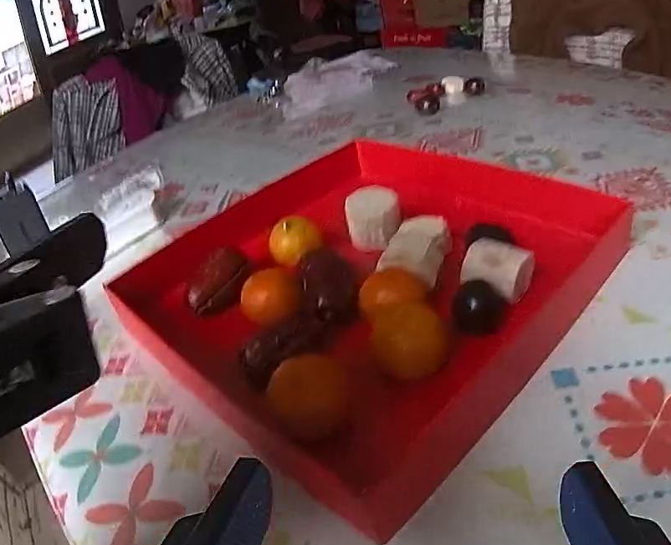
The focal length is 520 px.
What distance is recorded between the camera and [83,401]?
27.6 centimetres

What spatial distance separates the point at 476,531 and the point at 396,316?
9.9cm

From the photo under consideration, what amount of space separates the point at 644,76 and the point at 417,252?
623 millimetres

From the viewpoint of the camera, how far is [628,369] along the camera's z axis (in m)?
0.21

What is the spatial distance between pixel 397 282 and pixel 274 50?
3.62 meters

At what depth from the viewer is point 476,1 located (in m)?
2.60

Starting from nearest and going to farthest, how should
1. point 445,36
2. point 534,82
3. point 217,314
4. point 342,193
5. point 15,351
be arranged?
point 15,351, point 217,314, point 342,193, point 534,82, point 445,36

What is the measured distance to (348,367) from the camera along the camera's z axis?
24.6cm

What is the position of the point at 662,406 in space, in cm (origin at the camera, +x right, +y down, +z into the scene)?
(14.2, 5.7, 18.6)

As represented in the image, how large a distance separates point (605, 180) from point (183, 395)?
344 millimetres

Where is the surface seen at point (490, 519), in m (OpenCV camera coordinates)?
(0.056, 0.091, 0.167)

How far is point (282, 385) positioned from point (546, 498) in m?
0.11

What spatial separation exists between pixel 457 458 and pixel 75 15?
222.70 inches

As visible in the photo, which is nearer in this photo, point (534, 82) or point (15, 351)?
point (15, 351)

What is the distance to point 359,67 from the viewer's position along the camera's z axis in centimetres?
87.1

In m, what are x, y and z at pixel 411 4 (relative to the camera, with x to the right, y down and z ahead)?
(0.376, -1.551, 2.646)

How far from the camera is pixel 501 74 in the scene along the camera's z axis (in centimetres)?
69.0

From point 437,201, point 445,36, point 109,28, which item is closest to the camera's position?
point 437,201

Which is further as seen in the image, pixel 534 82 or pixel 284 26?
pixel 284 26

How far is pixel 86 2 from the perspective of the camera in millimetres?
4305

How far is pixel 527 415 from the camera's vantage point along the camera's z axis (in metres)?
0.20

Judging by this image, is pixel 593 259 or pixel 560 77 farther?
pixel 560 77

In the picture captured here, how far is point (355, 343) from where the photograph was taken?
0.26m
